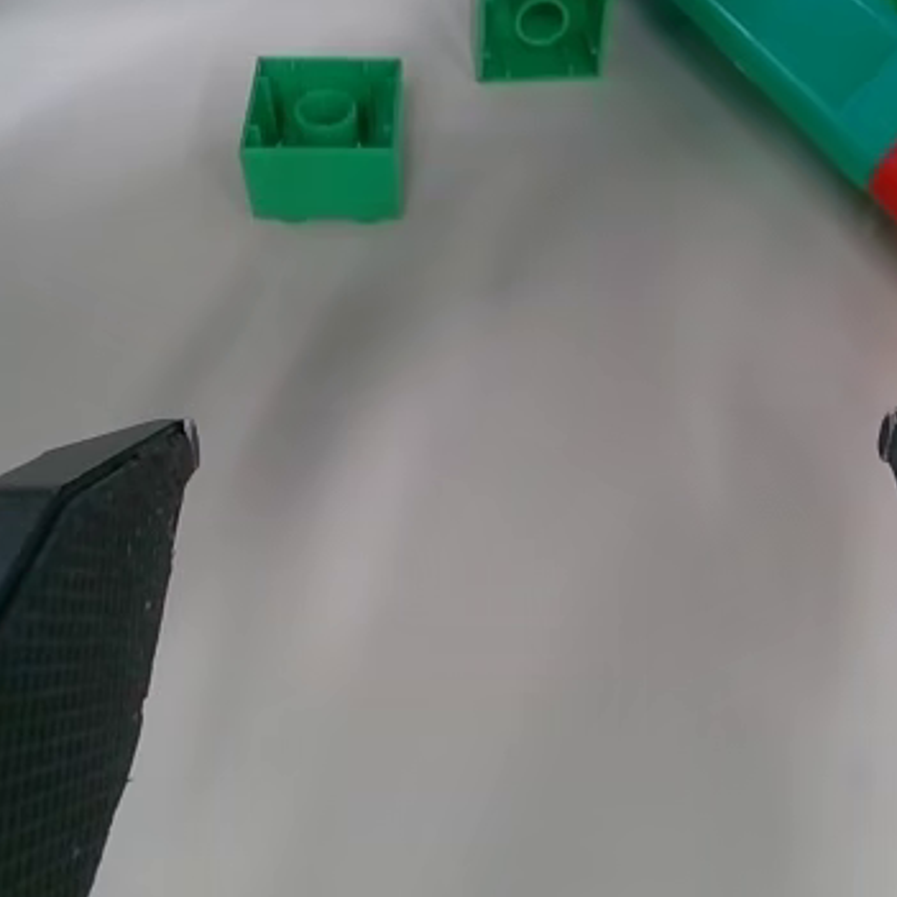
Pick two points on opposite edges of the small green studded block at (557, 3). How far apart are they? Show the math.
True size ≈ 3.4 cm
Edges: (476, 3), (609, 3)
Size in the image = 609 − 476 = 133 px
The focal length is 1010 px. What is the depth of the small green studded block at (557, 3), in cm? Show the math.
Depth = focal length × true size ÷ size in the image = 1010 × 3.4 ÷ 133 = 25.8 cm
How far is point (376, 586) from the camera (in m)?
0.181
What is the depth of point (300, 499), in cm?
19.1
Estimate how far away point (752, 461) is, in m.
0.198
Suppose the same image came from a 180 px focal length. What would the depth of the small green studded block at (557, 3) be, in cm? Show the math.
Depth = focal length × true size ÷ size in the image = 180 × 3.4 ÷ 133 = 4.6 cm
